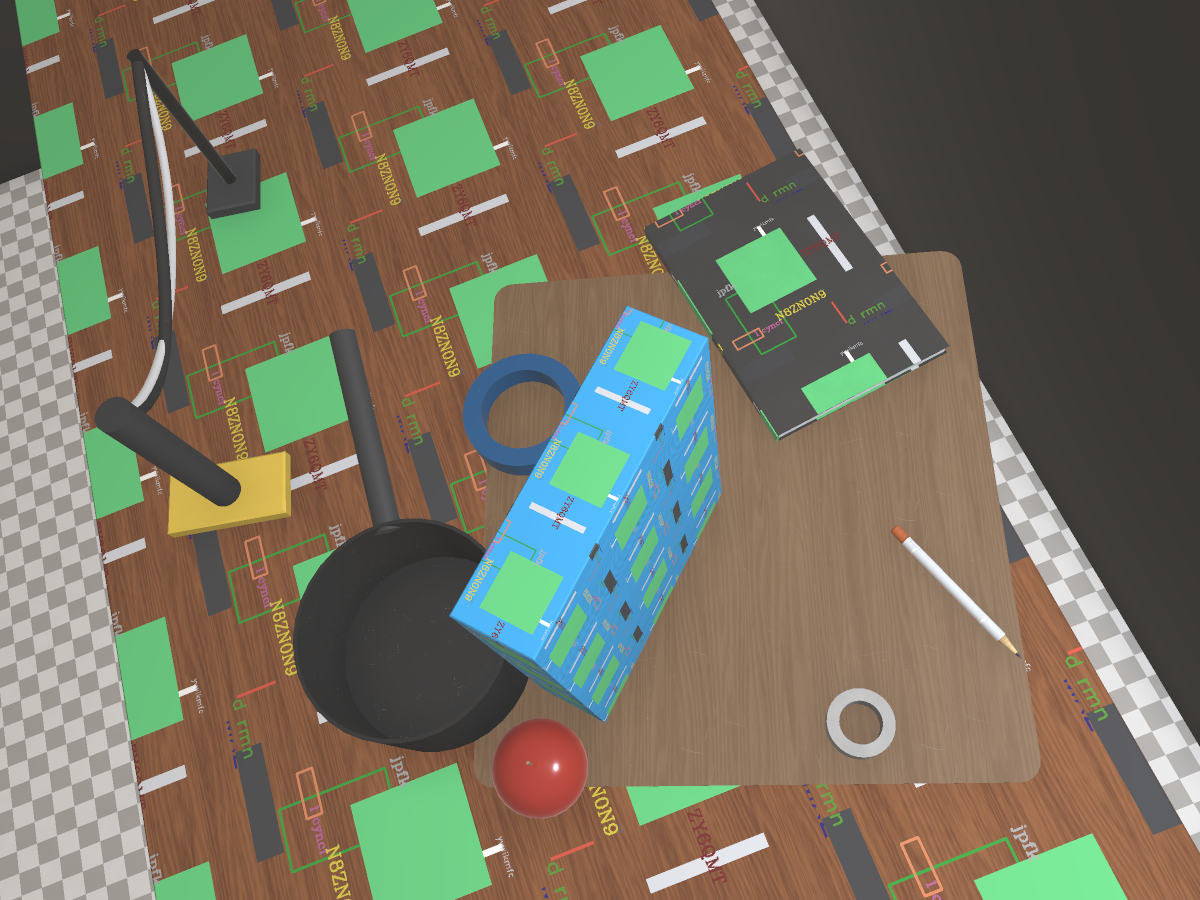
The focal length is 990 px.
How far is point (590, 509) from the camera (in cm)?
56.0
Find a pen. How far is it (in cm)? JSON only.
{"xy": [953, 588], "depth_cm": 78.2}
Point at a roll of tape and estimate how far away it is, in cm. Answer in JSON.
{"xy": [491, 391], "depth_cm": 89.6}
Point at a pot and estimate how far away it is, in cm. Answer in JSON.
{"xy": [396, 614], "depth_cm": 84.3}
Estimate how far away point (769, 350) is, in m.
0.876
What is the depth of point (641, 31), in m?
1.052
